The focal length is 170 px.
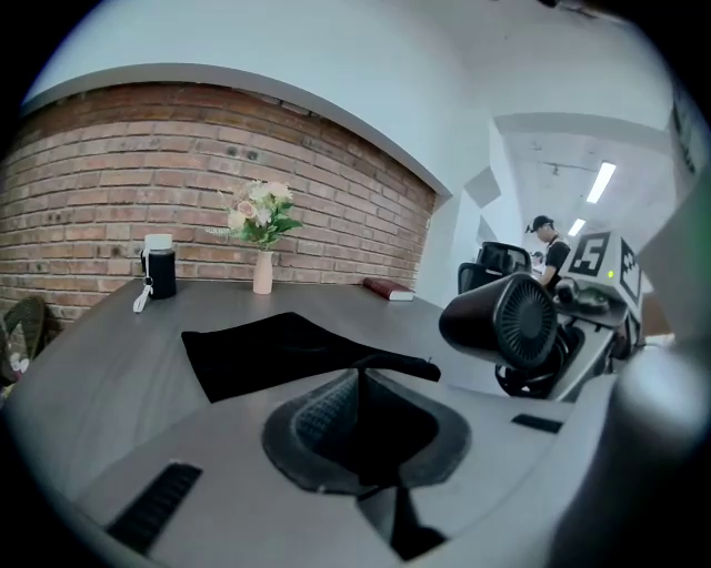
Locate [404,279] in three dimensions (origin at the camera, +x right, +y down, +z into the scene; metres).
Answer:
(0.314, -0.035, 1.080)

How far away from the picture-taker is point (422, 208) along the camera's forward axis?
0.992 metres

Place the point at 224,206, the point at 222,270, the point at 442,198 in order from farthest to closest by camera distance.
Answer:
1. the point at 442,198
2. the point at 222,270
3. the point at 224,206

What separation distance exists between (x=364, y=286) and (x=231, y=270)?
0.596 m

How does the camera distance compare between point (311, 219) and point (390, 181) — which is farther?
point (390, 181)

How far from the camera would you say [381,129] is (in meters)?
0.525

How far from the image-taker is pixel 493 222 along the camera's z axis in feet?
4.709

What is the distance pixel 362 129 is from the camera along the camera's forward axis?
0.528 meters

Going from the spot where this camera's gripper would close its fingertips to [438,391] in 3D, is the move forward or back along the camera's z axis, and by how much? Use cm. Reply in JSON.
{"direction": "back", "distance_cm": 3.8}

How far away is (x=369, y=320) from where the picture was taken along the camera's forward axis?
0.464 metres

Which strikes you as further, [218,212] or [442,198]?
[442,198]

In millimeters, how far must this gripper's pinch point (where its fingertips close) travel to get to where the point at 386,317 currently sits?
404

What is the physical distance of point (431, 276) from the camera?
3.500 feet

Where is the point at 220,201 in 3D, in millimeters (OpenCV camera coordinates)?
(-454, -276, 429)

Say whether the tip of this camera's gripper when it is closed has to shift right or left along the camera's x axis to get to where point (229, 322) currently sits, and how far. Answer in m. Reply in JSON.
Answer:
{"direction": "left", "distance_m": 0.274}

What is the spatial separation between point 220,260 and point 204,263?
0.185 ft

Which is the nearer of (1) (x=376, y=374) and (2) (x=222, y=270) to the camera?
(1) (x=376, y=374)

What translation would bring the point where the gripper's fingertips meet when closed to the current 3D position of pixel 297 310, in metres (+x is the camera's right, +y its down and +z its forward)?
(-0.169, 0.016, 0.321)

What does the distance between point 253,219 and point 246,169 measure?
28.9cm

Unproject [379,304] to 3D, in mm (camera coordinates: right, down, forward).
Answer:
(83, 77, 622)

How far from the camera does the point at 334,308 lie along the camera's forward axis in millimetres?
491

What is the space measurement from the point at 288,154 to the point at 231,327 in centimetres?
61.0

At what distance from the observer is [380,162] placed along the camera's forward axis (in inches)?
28.49

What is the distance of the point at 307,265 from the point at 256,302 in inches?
11.96

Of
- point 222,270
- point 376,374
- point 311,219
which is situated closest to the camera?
point 376,374

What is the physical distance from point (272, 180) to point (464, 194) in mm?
1109

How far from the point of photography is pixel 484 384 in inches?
9.82
